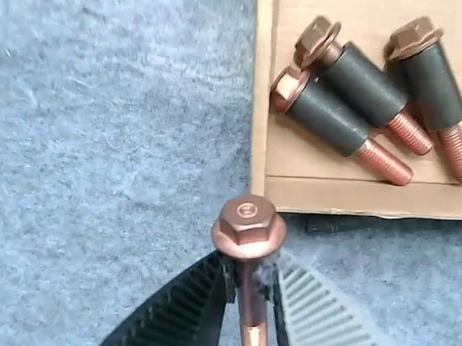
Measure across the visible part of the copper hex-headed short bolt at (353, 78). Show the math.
True size ≈ 7.4 cm
Edges: (305, 30), (426, 152)
Size in pixels = √((426 − 305)² + (152 − 30)²) = 172 px
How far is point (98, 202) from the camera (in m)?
0.181
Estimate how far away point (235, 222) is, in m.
0.107
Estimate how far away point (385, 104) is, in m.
0.151
